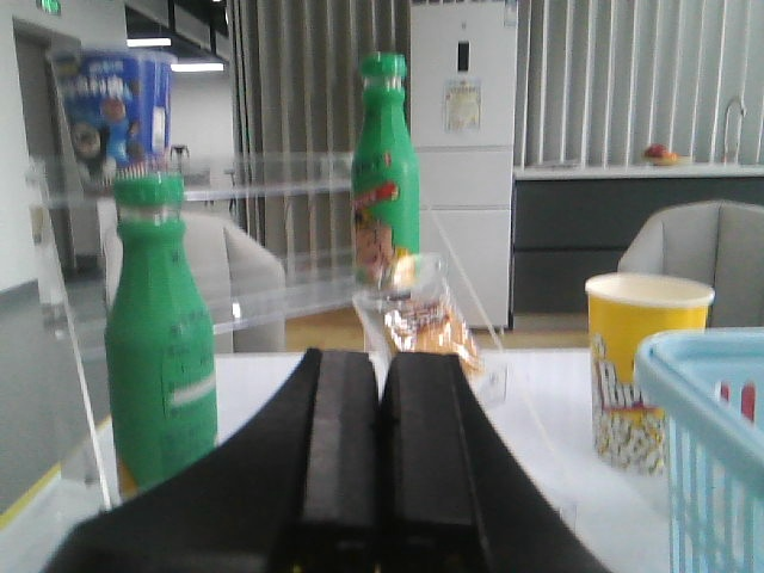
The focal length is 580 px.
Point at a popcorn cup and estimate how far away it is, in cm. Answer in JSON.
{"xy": [633, 305], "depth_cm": 56.5}
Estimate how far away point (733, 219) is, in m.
1.661
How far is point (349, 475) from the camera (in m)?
0.079
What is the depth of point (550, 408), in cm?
74.8
